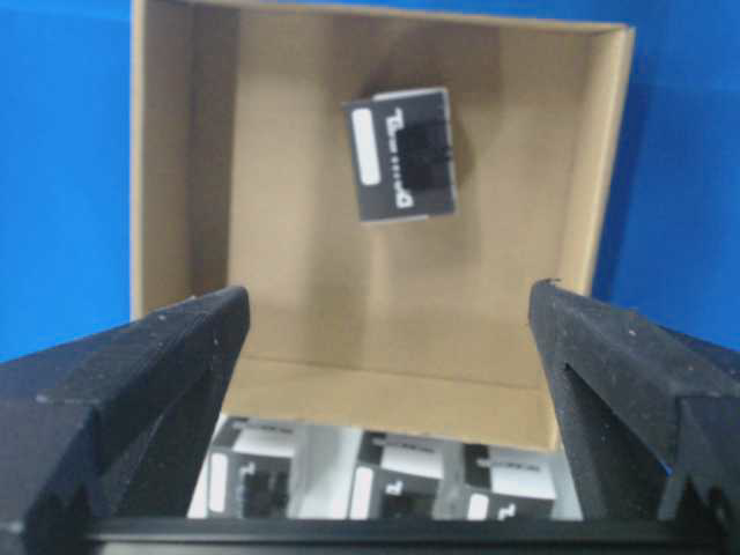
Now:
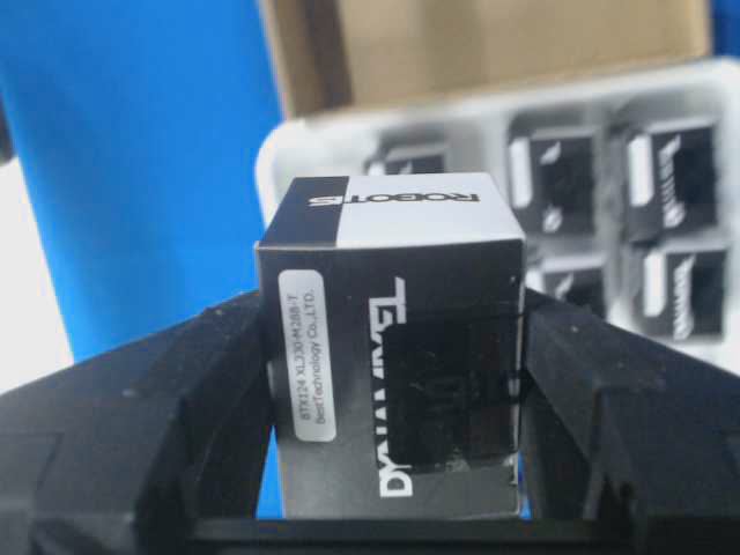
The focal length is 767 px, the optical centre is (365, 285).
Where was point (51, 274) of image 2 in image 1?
out of view
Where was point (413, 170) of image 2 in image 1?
[258, 463]
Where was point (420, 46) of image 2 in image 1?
[302, 320]
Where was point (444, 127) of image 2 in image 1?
[303, 418]
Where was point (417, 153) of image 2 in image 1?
[268, 445]
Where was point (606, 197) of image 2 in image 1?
hidden
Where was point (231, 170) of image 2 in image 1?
hidden
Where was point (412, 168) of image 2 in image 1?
[258, 461]
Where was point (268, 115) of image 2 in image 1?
hidden
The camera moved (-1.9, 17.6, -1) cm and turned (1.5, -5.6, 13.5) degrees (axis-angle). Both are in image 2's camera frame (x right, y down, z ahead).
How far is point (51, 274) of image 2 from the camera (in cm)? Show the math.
In image 1: out of view, so can't triangulate
Estimated depth ≈ 54.1 cm
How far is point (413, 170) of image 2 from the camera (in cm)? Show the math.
In image 1: (258, 463)
Lens distortion: small
With the camera's turn undone = (258, 463) rotated by (-1.5, 5.6, -13.5) degrees = (379, 494)
Disparity in y = 494 − 170 = 324 px
Pixels from centre = 494 − 285 = 209 px
Depth = (focal length × move down − pixels from centre × move ahead) / disparity = (767 × 17.6 − 209 × (-1)) / 324 = (13499.2 − (-209)) / 324 = 13708.2 / 324 = 42.3 cm
